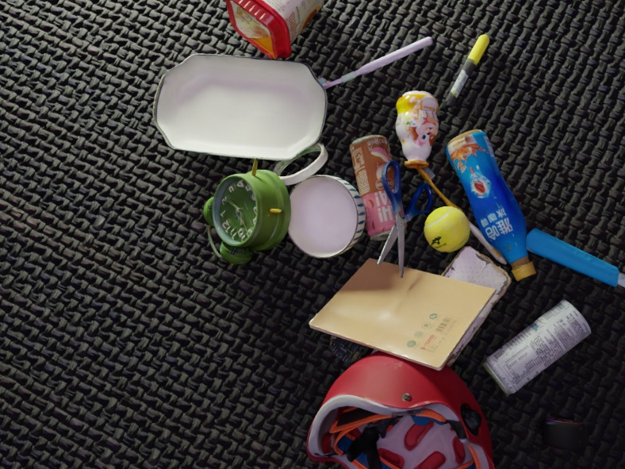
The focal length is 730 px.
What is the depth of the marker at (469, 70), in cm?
110.3
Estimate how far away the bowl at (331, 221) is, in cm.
103.7
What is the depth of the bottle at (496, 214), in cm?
102.8
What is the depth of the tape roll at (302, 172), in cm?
106.1
